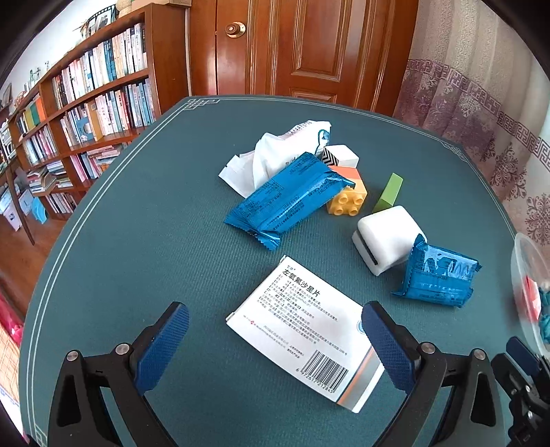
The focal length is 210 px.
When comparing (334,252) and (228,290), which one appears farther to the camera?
(334,252)

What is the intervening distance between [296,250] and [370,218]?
0.069 m

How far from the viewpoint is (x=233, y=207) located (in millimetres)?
201

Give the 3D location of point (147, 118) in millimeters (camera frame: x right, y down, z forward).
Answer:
(-518, -496, 628)

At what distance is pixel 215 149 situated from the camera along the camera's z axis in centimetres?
26.2

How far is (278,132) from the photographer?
0.295 metres

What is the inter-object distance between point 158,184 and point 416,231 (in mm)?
279

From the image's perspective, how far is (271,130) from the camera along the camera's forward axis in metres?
0.298

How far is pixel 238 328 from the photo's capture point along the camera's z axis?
0.118 meters

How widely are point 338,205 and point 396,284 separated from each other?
0.295ft

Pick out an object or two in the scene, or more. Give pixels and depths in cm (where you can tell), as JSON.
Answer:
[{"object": "white cube", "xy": [385, 237], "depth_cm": 15.4}, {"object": "green block", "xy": [390, 193], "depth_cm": 18.6}, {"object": "green table mat", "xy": [154, 241], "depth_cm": 17.3}, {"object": "yellow-orange brick", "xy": [347, 196], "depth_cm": 18.1}, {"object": "bookshelf", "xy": [85, 113]}, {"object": "flat white medicine box", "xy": [306, 334]}]

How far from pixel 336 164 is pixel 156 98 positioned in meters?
0.672

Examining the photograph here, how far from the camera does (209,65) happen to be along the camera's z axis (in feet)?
1.916

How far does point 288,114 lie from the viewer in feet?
1.121

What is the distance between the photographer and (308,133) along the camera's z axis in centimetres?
20.6

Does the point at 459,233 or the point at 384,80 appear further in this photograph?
the point at 384,80

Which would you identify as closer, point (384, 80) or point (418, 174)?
point (418, 174)

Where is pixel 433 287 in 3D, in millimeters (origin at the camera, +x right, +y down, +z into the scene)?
(128, 37, 135)
